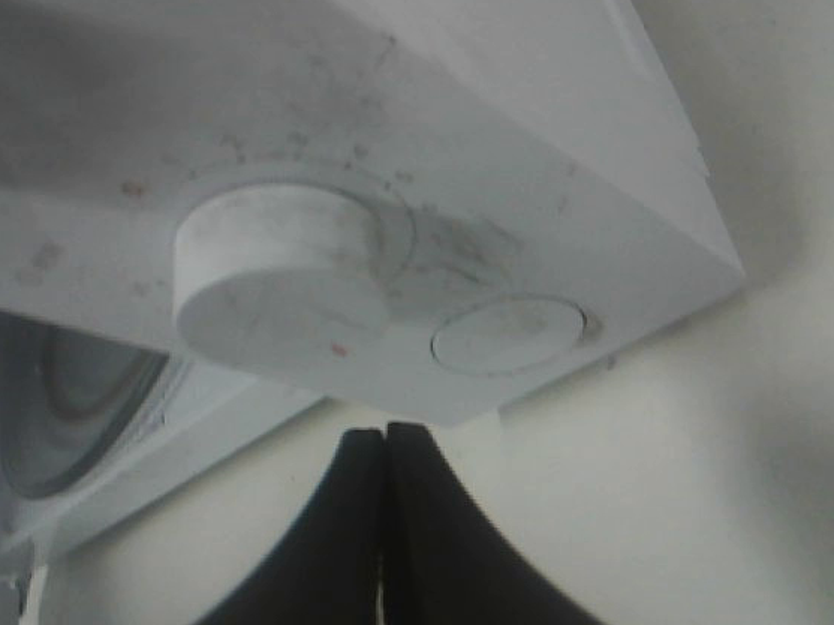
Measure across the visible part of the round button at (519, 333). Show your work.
Actual size ≈ 3.5 cm
Endpoints: (433, 353), (584, 319)
Size in pixels = sqrt((584 - 433)^2 + (353 - 319)^2) = 155 px
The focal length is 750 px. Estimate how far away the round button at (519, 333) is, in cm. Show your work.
Depth = focal length * actual size / size in pixels = 750 * 3.5 / 155 = 16.9 cm
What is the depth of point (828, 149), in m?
0.182
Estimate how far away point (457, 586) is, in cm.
7.4
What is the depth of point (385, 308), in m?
0.127
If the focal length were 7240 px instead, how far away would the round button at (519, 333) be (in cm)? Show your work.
Depth = focal length * actual size / size in pixels = 7240 * 3.5 / 155 = 163.5 cm
